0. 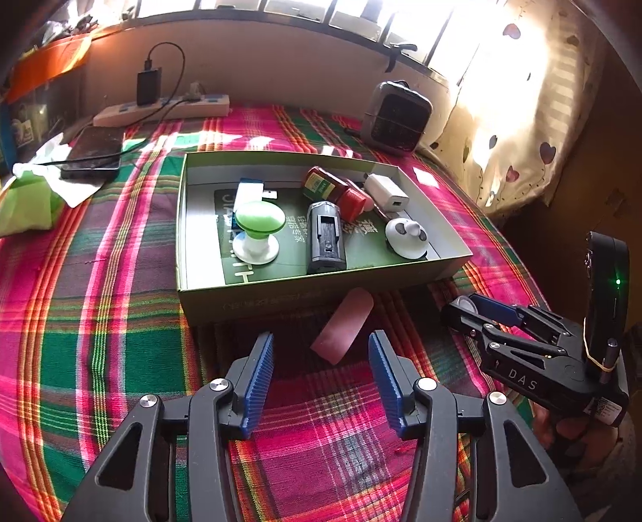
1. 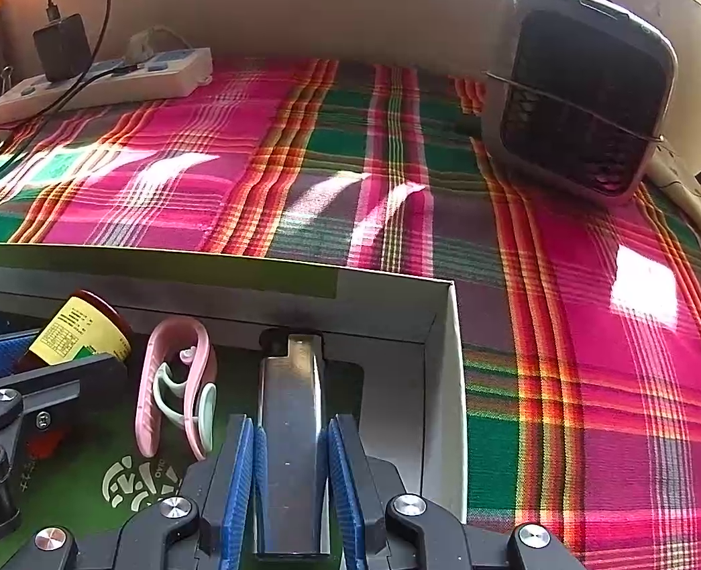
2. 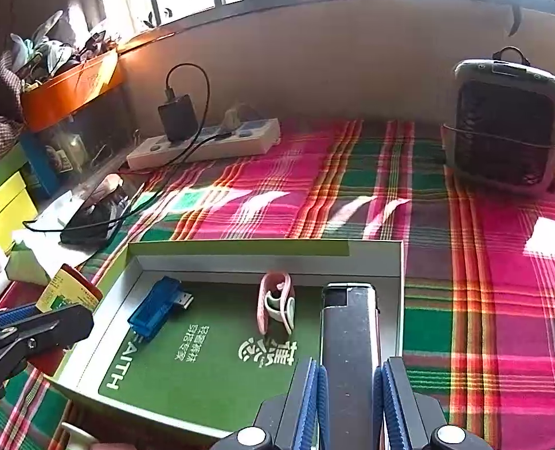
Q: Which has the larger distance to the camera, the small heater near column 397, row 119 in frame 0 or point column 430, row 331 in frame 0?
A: The small heater near column 397, row 119 in frame 0
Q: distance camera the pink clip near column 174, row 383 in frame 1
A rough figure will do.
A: 12 cm
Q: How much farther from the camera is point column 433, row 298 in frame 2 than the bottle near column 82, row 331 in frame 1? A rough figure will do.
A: 12 cm
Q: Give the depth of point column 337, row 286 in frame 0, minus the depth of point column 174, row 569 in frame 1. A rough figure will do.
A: 9 cm
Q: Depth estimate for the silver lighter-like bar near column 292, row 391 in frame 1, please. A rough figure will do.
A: 13 cm
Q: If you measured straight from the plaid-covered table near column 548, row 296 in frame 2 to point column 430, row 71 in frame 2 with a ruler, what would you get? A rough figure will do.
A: 37 cm
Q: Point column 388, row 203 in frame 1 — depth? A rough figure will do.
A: 21 cm
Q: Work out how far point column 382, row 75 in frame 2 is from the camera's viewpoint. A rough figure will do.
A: 48 cm
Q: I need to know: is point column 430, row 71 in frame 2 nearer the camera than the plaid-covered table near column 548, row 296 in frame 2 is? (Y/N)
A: N
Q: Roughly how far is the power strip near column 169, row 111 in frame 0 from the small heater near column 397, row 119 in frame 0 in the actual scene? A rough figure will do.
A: 38 cm
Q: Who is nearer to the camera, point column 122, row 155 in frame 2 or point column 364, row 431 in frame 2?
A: Point column 364, row 431 in frame 2
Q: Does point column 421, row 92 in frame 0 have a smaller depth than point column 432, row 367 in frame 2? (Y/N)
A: N
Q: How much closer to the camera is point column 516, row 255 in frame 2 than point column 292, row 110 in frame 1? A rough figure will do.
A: 5 cm
